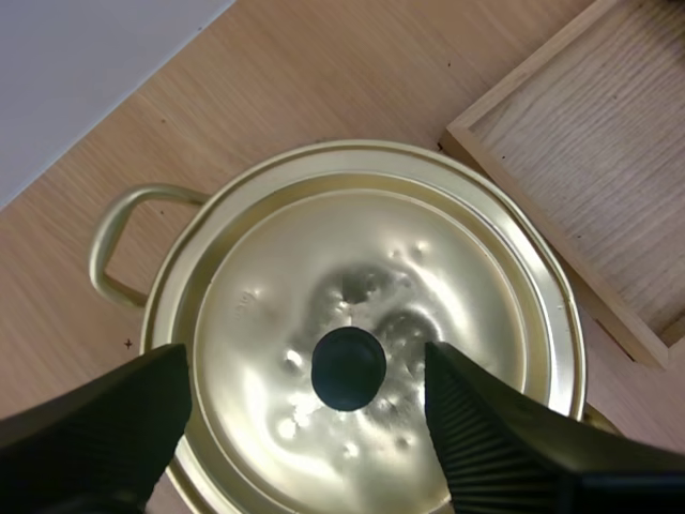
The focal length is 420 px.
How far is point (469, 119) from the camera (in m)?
0.213
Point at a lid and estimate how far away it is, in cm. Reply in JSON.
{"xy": [383, 240], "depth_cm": 16.4}
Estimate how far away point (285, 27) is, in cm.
24.9
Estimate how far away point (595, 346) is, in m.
0.224
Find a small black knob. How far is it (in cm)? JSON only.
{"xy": [348, 359], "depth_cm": 13.3}
